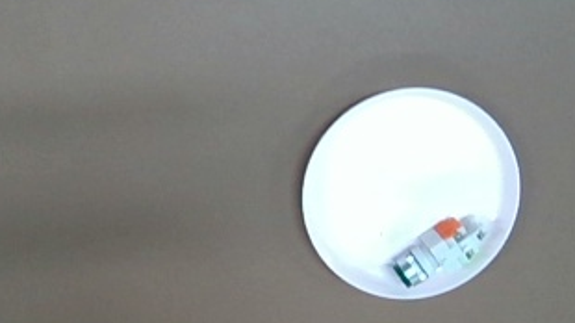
Test: the small white plate at (416, 156) width greater than 9.9cm? -> Yes.
Range to the small white plate at (416, 156)? -> 61.3cm.
